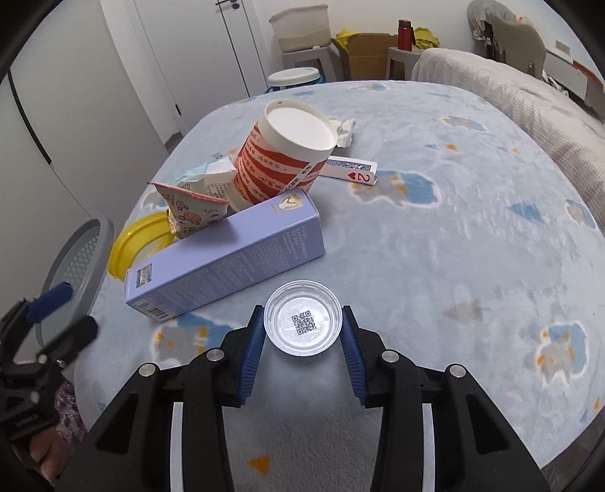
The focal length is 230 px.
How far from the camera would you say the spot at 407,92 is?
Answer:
35.5 centimeters
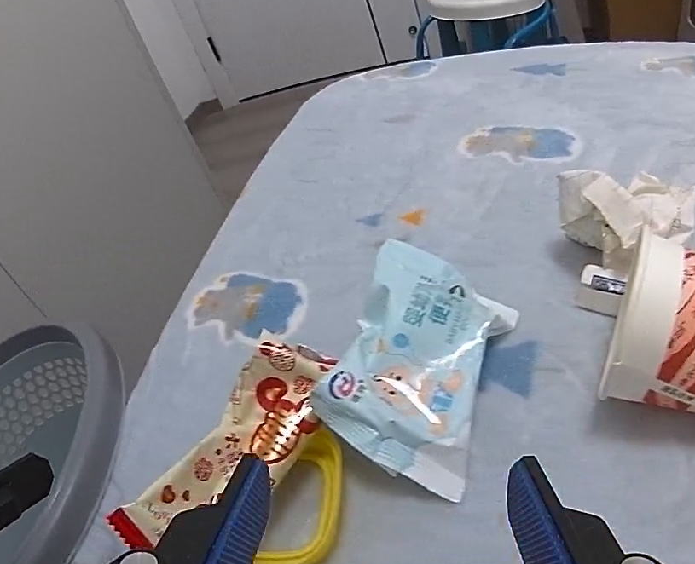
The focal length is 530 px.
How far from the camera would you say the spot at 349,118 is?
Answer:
48.1 centimeters
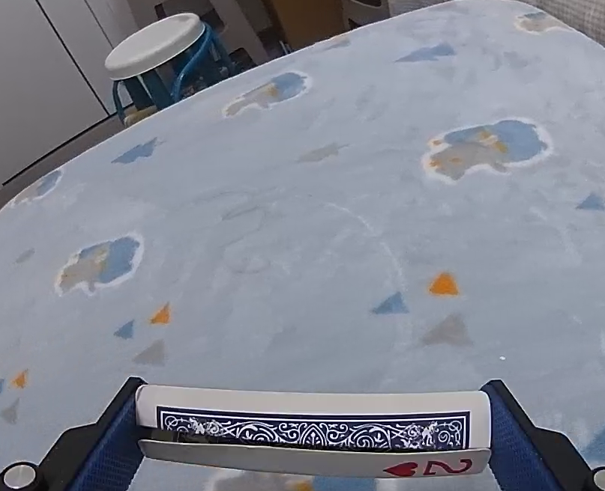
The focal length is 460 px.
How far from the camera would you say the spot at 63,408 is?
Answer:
25.6 centimeters
